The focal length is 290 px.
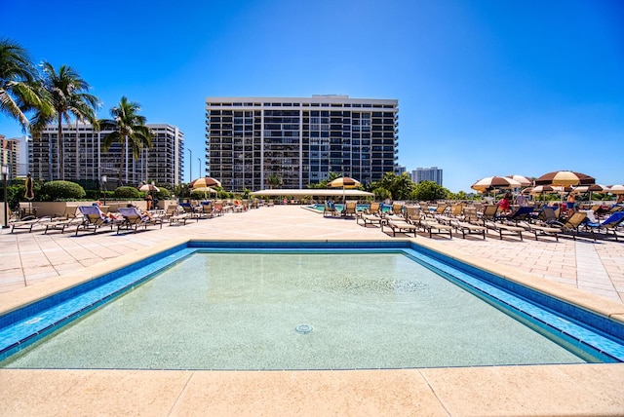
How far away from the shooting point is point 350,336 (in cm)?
315

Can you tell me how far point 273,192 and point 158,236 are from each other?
81.2 feet

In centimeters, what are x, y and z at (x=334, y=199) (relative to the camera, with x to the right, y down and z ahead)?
(330, -133, 4141)

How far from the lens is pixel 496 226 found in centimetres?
953

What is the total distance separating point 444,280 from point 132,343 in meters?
4.87

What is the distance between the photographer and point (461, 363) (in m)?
2.63

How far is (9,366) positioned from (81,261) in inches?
138

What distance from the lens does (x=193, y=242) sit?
25.4ft

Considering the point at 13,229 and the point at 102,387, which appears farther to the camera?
the point at 13,229

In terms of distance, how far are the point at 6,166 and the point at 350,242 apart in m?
13.7

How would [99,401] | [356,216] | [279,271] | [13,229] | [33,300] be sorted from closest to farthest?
[99,401]
[33,300]
[279,271]
[13,229]
[356,216]

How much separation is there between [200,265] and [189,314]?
2655mm

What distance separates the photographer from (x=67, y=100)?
2005 cm

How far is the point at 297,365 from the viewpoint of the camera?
8.50 ft

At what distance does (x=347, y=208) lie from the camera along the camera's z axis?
15719mm

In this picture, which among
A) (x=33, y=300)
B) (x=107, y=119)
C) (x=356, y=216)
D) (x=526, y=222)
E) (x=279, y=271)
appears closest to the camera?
(x=33, y=300)

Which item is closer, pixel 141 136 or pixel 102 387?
pixel 102 387

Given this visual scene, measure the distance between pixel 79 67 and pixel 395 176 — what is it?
4102 cm

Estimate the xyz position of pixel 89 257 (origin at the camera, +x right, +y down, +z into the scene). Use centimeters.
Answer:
(-450, 100, 581)

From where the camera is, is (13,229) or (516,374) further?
(13,229)

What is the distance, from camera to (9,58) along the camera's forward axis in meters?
14.2

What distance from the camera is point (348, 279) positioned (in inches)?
207

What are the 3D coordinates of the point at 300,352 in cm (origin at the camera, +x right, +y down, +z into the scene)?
(-11, 142, 283)
